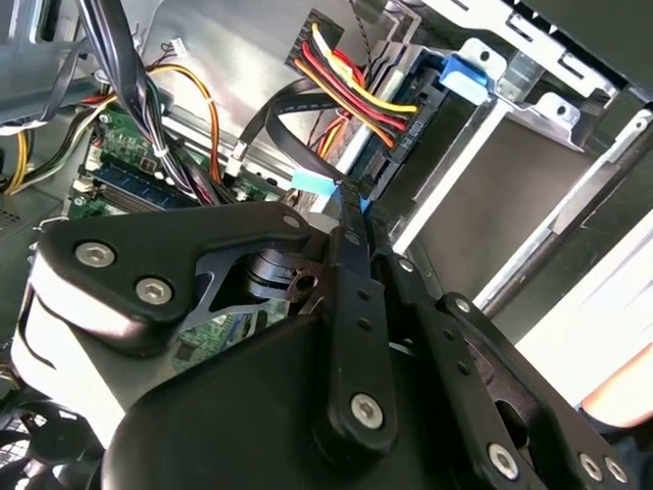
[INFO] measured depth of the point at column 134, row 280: 3in
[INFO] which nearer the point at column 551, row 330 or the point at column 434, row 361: The point at column 434, row 361
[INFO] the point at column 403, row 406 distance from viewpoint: 3in
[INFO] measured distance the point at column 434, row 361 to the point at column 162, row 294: 2in
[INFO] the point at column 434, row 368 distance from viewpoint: 3in
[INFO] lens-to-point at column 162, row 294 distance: 3in
